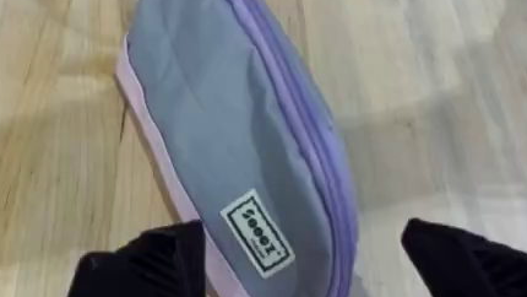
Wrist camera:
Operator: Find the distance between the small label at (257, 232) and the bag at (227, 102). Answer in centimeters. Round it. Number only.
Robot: 6
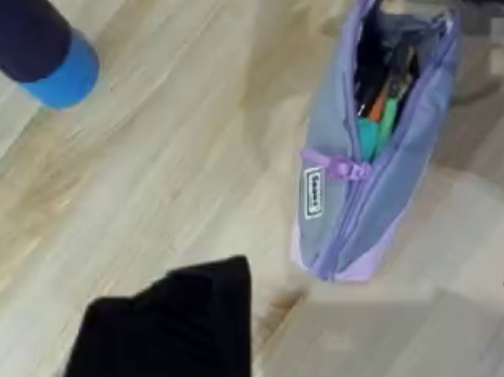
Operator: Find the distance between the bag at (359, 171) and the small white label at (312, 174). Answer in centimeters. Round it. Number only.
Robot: 5
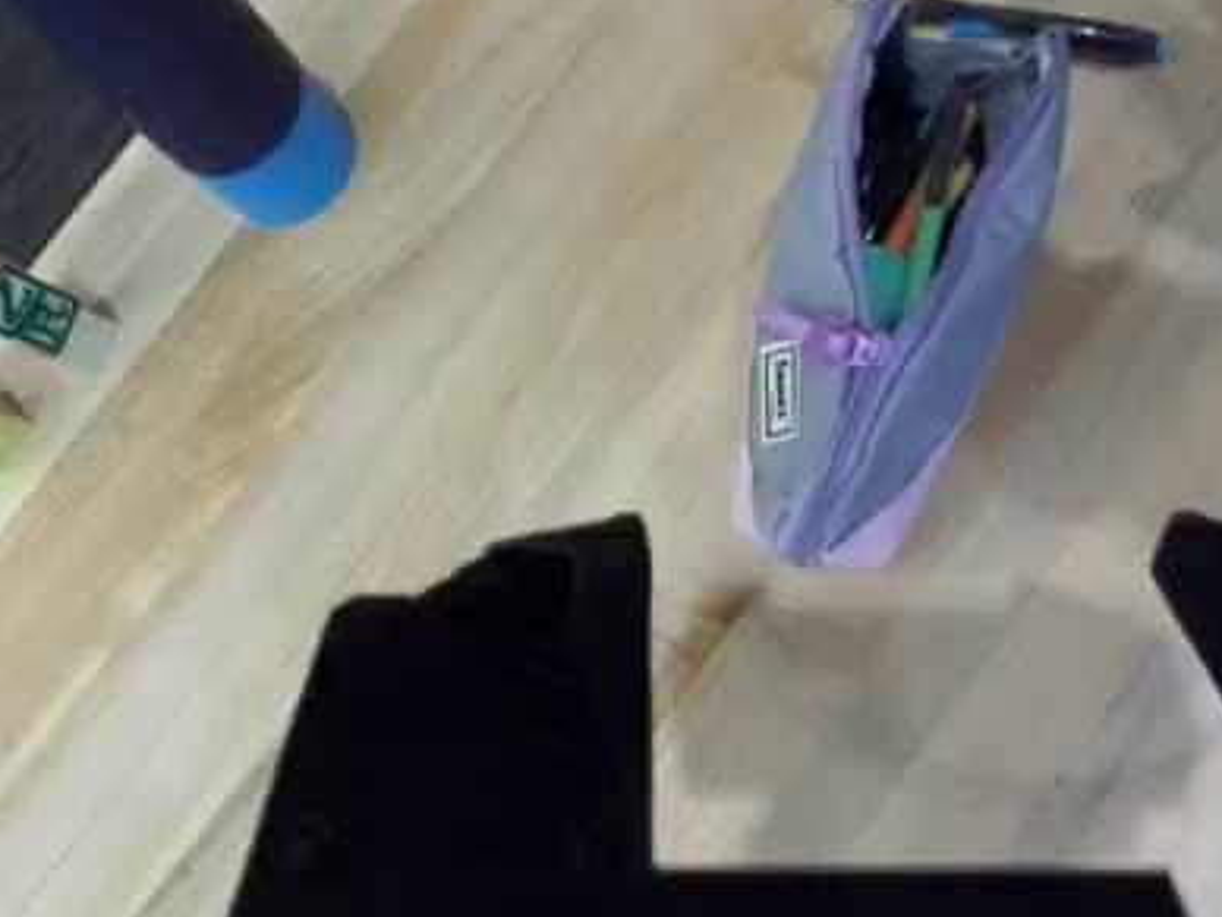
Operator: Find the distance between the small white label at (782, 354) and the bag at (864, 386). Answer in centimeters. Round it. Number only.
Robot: 5
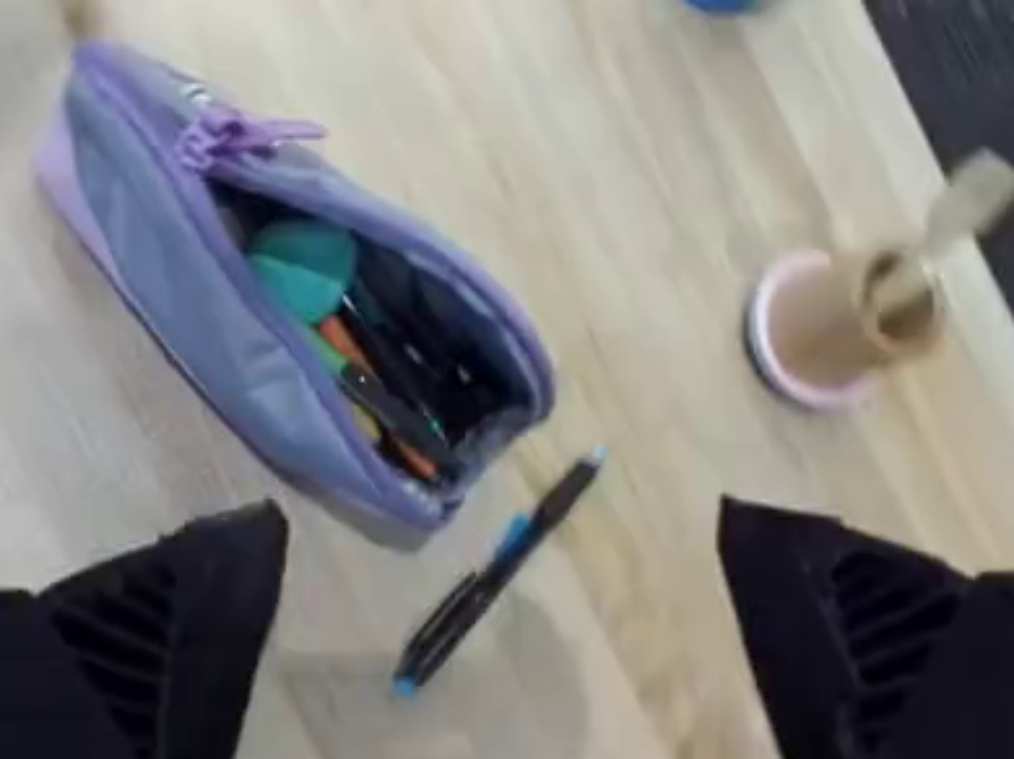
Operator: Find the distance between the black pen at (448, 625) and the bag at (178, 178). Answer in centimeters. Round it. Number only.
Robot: 21
